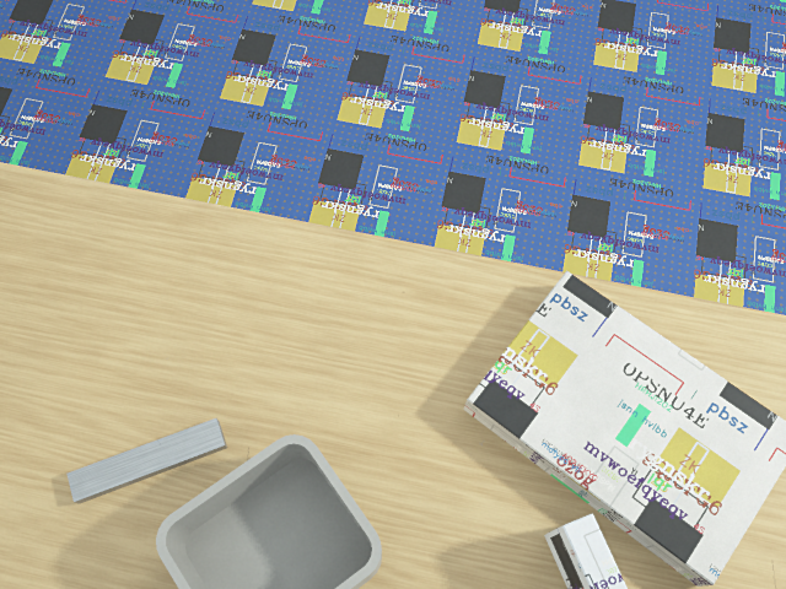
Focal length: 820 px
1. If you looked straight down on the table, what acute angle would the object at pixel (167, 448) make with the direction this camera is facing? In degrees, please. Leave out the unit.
68
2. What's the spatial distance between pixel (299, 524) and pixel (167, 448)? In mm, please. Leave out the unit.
89
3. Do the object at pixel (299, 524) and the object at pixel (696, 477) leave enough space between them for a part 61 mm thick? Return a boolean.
true
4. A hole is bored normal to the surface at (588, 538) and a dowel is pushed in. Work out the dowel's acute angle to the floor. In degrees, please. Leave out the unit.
90
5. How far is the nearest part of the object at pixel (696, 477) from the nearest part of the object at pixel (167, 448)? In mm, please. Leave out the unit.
142
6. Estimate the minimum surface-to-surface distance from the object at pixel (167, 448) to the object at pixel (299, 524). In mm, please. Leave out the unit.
25
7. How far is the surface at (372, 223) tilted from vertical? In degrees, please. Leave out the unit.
90
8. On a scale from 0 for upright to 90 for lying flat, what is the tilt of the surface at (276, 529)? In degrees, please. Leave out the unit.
90
